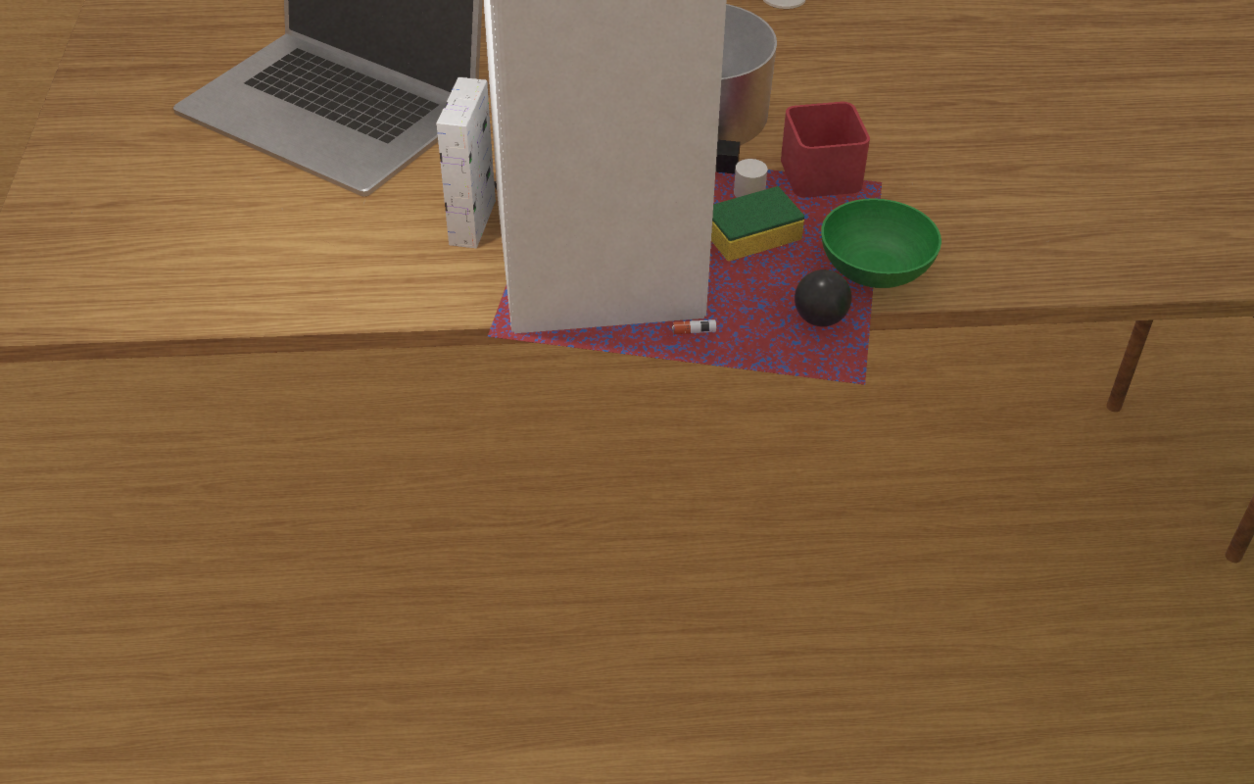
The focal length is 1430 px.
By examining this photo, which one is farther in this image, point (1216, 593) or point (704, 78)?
point (1216, 593)

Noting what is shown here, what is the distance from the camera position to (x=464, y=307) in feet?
5.588

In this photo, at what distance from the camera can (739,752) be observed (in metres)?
2.184

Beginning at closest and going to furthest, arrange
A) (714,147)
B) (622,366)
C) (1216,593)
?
(714,147) → (1216,593) → (622,366)

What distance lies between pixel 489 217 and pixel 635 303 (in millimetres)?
276

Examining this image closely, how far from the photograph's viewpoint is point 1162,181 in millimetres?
1892

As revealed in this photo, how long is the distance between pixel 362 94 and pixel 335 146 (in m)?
0.125

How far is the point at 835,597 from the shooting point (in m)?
2.393

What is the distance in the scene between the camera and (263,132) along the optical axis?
193.3cm

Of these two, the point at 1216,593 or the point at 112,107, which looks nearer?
the point at 112,107

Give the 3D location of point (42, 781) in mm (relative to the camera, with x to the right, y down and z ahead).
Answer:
(-876, 584, 2138)

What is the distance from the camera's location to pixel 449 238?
69.94 inches

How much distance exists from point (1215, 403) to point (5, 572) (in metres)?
2.218

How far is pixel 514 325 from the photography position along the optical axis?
1.662 meters

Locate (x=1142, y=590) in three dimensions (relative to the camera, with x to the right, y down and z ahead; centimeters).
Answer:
(87.1, 33.5, 240.9)

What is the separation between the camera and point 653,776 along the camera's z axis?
7.063ft

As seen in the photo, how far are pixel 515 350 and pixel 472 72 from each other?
3.058ft
